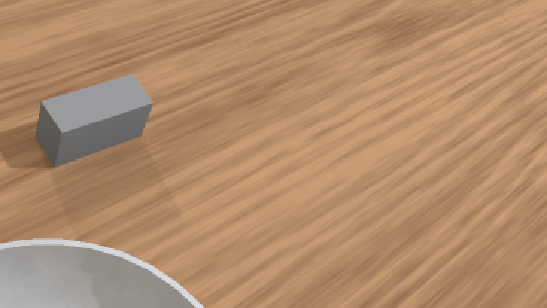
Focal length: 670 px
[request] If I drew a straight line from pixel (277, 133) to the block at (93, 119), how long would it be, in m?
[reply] 0.14 m
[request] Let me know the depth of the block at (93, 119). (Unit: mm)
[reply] Around 374 mm.
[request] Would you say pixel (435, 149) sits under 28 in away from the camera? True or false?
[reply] true
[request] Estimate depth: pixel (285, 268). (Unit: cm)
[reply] 41 cm from the camera.
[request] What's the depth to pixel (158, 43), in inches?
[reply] Depth: 19 in.
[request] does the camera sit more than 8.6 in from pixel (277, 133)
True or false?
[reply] true
